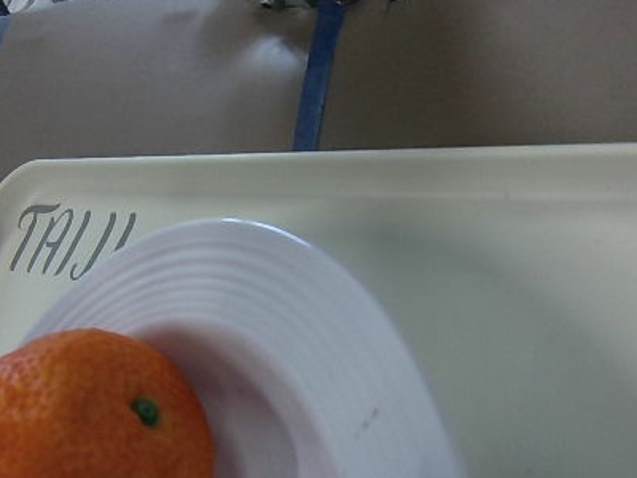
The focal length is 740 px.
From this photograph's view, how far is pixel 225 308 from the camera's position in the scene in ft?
0.588

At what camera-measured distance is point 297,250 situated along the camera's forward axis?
17.2cm

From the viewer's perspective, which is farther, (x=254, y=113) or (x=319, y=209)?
(x=254, y=113)

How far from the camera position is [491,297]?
19.0 centimetres

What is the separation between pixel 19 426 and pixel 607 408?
0.136 meters

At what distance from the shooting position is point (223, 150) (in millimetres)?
273

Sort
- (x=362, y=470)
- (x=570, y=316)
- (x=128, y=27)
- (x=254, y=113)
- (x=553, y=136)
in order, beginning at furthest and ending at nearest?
(x=128, y=27) → (x=254, y=113) → (x=553, y=136) → (x=570, y=316) → (x=362, y=470)

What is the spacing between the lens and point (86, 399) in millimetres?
178

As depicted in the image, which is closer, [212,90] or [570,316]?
[570,316]

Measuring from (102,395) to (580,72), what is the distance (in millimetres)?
150

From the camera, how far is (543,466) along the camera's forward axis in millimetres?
168

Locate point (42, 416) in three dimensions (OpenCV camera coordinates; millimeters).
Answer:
(-65, 42, 172)

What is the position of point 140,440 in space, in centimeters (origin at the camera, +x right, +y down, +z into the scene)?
(-4.4, 5.0, 18.3)

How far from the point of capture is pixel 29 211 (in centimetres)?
33.4

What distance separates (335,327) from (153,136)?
170 millimetres

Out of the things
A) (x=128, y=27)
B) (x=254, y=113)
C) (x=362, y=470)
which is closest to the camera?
(x=362, y=470)

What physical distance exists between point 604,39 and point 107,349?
0.154 meters

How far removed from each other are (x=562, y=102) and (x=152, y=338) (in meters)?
0.127

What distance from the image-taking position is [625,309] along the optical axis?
0.169 m

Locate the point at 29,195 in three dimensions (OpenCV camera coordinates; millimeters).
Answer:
(-131, -20, 337)

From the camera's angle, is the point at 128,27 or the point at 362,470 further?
the point at 128,27

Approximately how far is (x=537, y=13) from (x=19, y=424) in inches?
6.90

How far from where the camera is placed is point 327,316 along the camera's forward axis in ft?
0.527
